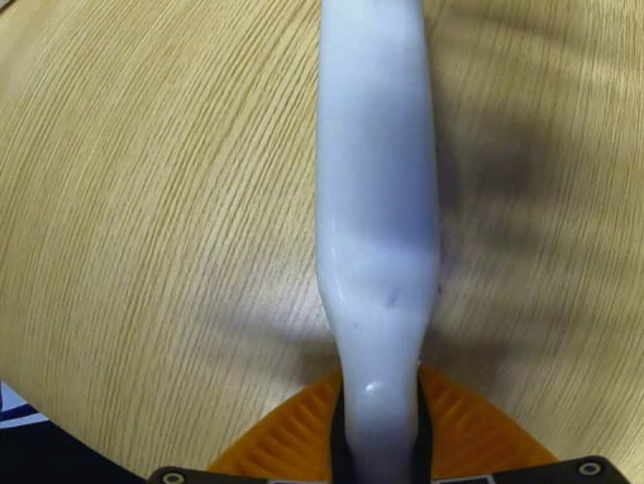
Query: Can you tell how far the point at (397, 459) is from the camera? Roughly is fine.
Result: 9 centimeters.
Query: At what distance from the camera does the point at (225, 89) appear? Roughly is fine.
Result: 15 centimeters.
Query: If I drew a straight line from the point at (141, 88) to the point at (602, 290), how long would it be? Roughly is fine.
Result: 21 centimeters.
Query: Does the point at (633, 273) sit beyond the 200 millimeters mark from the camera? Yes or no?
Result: No.
